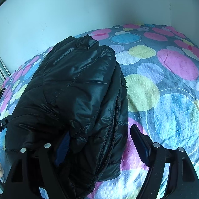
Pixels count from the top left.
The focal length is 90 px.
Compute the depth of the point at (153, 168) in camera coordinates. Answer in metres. approximately 0.040m
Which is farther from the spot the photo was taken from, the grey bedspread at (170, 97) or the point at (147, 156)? the grey bedspread at (170, 97)
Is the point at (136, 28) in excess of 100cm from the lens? no
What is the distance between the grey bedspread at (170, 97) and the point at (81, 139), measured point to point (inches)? approximately 7.2in
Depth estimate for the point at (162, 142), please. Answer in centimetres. approximately 11.4cm
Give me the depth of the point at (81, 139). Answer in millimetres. approximately 91mm
